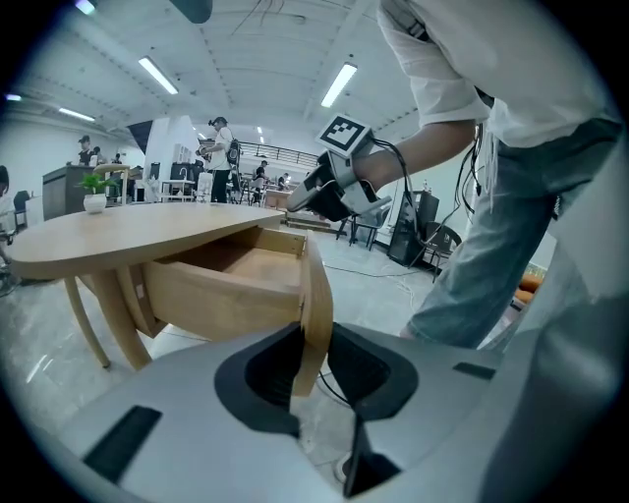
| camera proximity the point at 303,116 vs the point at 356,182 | the point at 356,182 |
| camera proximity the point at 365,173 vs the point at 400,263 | the point at 365,173 |
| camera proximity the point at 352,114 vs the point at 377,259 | the point at 377,259 |
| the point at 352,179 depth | 0.21 m |
